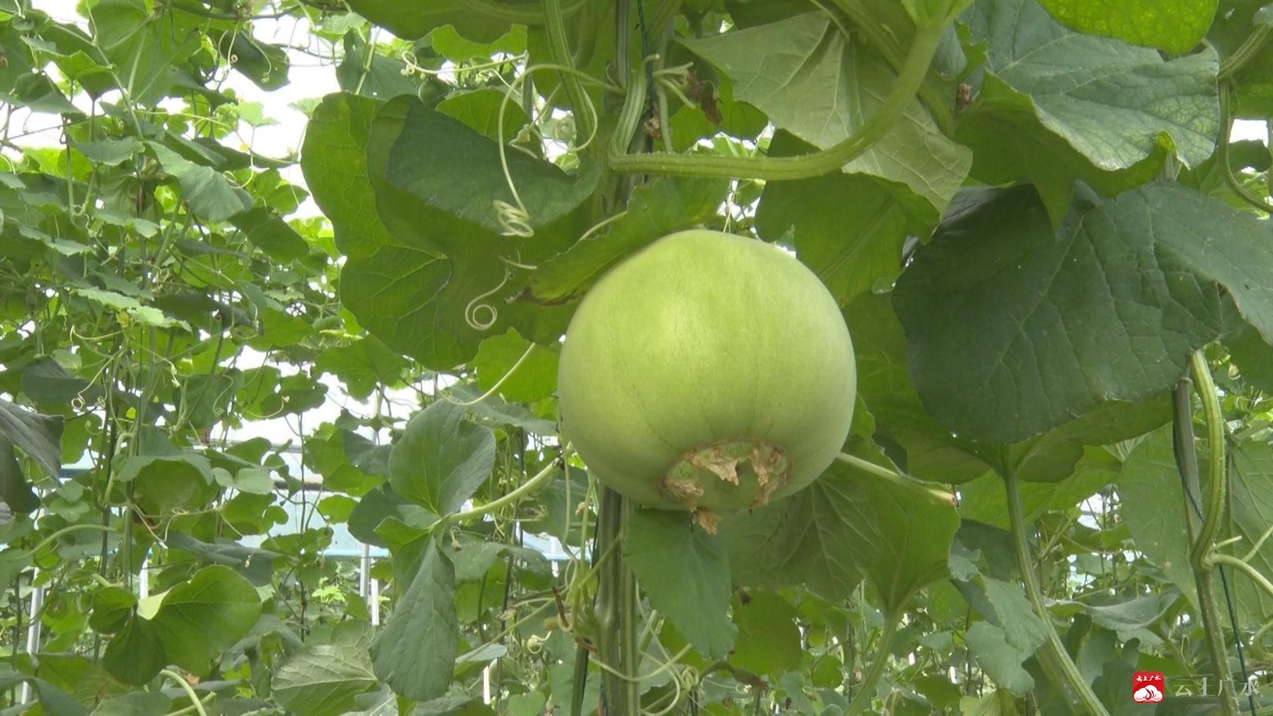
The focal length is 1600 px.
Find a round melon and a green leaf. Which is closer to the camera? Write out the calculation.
Round melon: at (708, 376), depth ~ 76.9 cm
Green leaf: at (835, 101), depth ~ 89.1 cm
Depths: 76.9 < 89.1
Closer to the camera: round melon
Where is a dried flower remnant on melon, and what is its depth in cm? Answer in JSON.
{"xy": [726, 477], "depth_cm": 79.8}
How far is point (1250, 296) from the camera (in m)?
0.95
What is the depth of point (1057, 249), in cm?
96.0
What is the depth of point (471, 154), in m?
0.86
